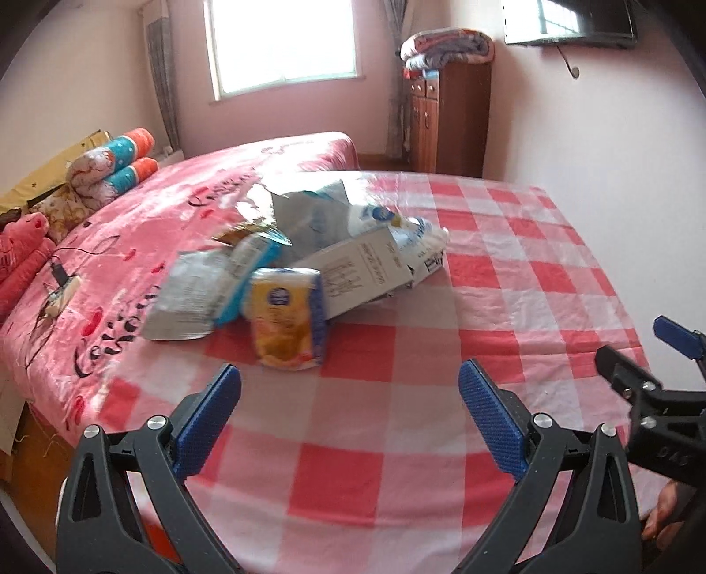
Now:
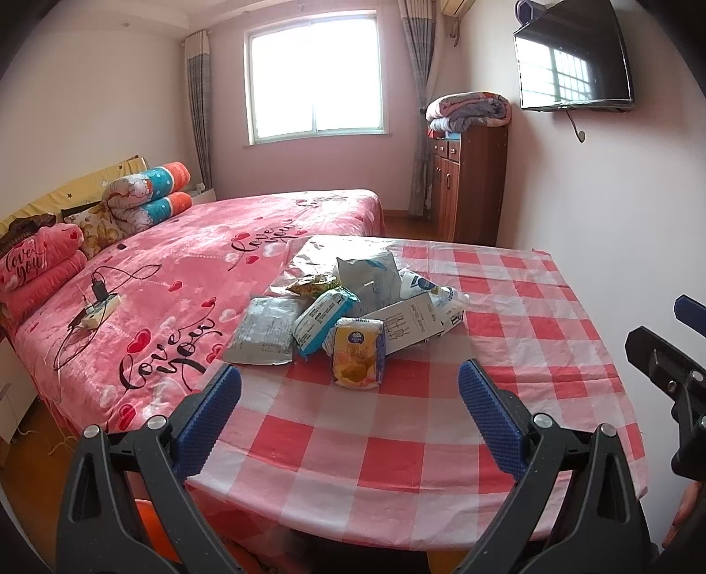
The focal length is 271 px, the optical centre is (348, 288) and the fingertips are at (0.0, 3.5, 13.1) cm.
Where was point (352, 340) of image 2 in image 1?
[273, 301]
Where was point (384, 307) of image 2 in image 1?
[325, 250]
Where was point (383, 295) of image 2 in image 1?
[327, 234]
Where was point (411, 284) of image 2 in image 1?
[362, 215]
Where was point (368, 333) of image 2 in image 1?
[296, 289]
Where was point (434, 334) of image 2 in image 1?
[400, 285]
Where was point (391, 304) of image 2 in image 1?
[334, 246]
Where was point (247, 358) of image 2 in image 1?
[164, 333]
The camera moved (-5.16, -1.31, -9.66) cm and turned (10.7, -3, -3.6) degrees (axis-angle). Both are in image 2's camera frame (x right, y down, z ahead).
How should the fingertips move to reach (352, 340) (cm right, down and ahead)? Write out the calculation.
Match in image 1: (273, 301)
Lens distortion: small
Corrected for the turn = (273, 301) rotated by (-10.7, 3, 3.6) degrees = (284, 348)
Disparity in x = 284 - 352 = -68 px
Pixels from centre = 284 - 348 = -64 px
Depth = (focal length · move right - pixels from centre · move ahead) / disparity = (271 · (-5.16) - (-64) · (-9.66)) / (-68) = (-1398.36 - 618.24) / (-68) = -2016.6 / (-68) = 29.7 cm
Right of the camera = (x - centre x) · depth / focal length = (352 - 348) · 29.7 / 271 = 0.4 cm
Down from the camera = (y - centre y) · depth / focal length = (340 - 288) · 29.7 / 271 = 5.7 cm
From the fingertips = (right, down, depth) - fingertips = (0.4, 5.7, 29.7) - (0.0, 3.5, 13.1) = (0.4, 2.2, 16.6) cm
Between the fingers? no
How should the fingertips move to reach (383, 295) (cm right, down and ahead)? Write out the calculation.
Match in image 1: (327, 234)
Lens distortion: small
Corrected for the turn = (327, 234) rotated by (-10.7, 3, 3.6) degrees = (343, 285)
Disparity in x = 343 - 383 = -40 px
Pixels from centre = 343 - 348 = -5 px
Depth = (focal length · move right - pixels from centre · move ahead) / disparity = (271 · (-5.16) - (-5) · (-9.66)) / (-40) = (-1398.36 - 48.3) / (-40) = -1446.66 / (-40) = 36.2 cm
Right of the camera = (x - centre x) · depth / focal length = (383 - 348) · 36.2 / 271 = 4.7 cm
Down from the camera = (y - centre y) · depth / focal length = (295 - 288) · 36.2 / 271 = 0.9 cm
From the fingertips = (right, down, depth) - fingertips = (4.7, 0.9, 36.2) - (0.0, 3.5, 13.1) = (4.7, -2.6, 23.1) cm
Between the fingers? no
